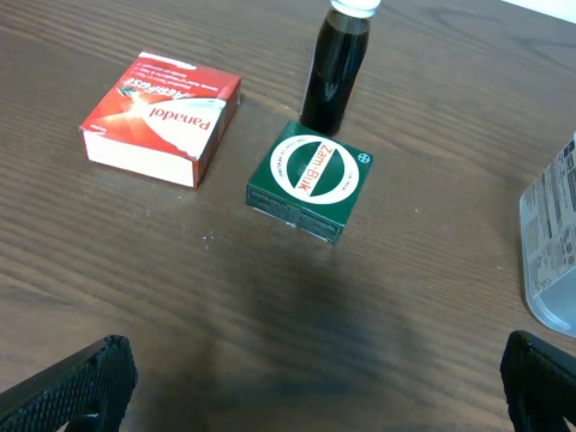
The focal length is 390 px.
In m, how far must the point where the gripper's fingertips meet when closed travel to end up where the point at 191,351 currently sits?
0.117

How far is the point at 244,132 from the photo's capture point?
0.938 ft

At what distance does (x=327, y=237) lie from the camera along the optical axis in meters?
0.237

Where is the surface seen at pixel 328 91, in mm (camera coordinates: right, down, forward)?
(27, -83, 259)

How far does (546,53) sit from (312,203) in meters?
0.396

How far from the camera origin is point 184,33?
344 mm

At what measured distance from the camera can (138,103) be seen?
246mm

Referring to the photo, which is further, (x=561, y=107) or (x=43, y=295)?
(x=561, y=107)

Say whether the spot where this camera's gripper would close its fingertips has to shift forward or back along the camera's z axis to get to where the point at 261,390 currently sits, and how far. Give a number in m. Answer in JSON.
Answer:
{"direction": "forward", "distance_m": 0.093}

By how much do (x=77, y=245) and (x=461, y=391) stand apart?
22.1cm

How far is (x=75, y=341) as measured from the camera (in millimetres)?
190

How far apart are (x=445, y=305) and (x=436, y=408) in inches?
2.35

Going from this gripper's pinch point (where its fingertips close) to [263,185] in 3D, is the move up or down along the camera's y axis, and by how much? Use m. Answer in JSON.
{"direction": "up", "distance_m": 0.052}

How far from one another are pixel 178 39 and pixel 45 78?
10.9cm

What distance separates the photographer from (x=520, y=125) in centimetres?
34.4

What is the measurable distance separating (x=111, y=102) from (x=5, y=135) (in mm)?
73

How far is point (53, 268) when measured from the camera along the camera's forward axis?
0.686 ft

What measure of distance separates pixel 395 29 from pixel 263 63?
16.7cm

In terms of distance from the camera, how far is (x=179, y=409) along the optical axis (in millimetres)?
180

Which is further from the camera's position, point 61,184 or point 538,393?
point 61,184

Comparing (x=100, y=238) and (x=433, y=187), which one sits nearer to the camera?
(x=100, y=238)

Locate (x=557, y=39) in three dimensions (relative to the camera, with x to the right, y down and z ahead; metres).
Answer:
(0.334, -0.219, 0.460)

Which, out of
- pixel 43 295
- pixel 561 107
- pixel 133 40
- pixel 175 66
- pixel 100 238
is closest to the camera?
pixel 43 295

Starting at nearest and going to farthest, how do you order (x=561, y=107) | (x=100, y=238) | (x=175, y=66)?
(x=100, y=238), (x=175, y=66), (x=561, y=107)

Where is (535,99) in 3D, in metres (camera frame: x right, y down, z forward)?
(0.248, -0.117, 0.374)

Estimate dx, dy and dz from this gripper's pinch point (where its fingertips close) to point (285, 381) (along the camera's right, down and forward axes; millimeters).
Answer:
(-6, 48, 97)

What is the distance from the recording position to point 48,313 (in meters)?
0.196
